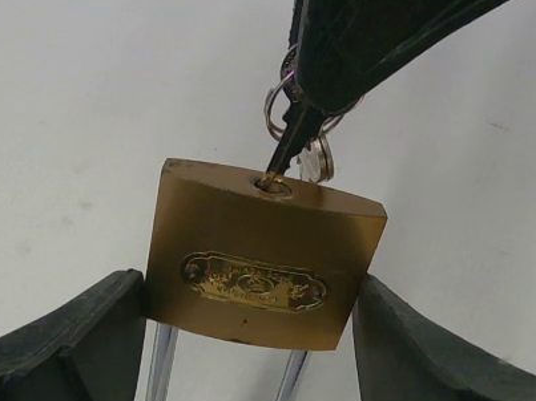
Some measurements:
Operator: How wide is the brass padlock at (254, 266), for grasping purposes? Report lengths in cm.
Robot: 5.4 cm
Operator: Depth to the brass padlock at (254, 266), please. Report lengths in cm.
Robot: 12.9 cm
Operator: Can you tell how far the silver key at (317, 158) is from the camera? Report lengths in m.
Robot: 0.139 m
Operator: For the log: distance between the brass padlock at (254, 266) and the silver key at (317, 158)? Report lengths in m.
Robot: 0.034 m
